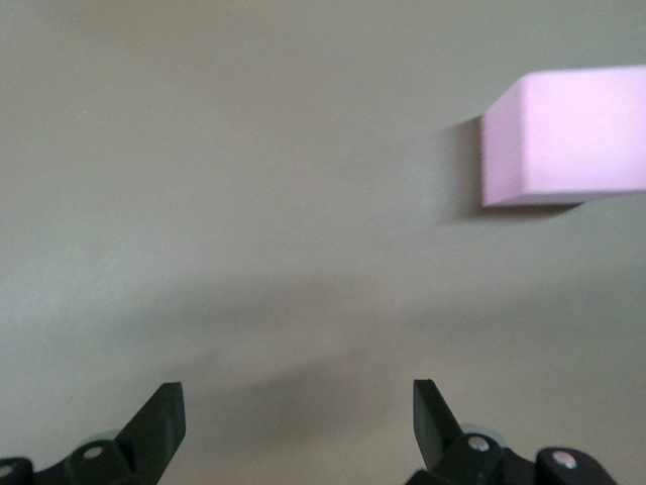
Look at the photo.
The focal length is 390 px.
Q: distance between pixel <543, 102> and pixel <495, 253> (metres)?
0.095 m
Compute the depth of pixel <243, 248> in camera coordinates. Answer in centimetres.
25.9 cm
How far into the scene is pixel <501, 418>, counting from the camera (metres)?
0.246 m
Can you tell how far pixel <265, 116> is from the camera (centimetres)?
25.9 cm
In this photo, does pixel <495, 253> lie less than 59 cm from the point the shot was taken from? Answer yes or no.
yes
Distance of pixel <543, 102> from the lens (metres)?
0.187 m
